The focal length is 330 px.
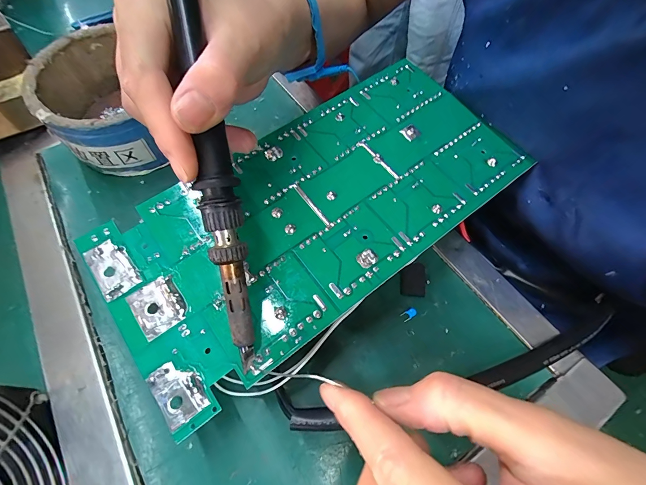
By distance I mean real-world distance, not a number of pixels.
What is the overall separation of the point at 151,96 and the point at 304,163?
11.4 centimetres

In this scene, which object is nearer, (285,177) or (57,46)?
(285,177)

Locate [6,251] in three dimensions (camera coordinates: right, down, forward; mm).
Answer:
(-247, 7, 254)

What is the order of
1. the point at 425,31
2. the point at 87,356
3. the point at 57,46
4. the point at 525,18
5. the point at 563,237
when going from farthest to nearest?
the point at 425,31, the point at 57,46, the point at 563,237, the point at 87,356, the point at 525,18

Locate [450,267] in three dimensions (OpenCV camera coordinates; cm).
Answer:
(9.7, 1.9, 24.6)

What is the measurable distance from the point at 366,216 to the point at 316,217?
0.109 ft

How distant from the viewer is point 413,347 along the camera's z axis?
0.724ft

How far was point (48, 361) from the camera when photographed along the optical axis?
0.708 ft

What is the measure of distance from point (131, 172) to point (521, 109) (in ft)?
1.027

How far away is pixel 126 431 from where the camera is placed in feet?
0.643

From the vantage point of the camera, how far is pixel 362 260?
0.202 metres

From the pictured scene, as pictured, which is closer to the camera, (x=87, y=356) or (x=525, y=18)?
(x=525, y=18)

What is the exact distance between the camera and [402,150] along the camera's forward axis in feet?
0.786

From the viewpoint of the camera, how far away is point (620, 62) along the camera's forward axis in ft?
0.514

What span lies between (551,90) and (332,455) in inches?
9.71

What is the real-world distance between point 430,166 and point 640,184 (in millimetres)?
113

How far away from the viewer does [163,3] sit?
14.1 cm

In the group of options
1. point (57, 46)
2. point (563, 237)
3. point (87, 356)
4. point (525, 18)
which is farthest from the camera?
point (57, 46)

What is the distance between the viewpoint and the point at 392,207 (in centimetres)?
21.9

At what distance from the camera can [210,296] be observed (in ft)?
0.628

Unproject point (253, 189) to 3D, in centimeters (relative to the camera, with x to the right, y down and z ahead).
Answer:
(-4.7, -3.6, 22.2)

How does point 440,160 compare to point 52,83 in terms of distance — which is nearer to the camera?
point 440,160

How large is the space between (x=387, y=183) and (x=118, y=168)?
235 millimetres
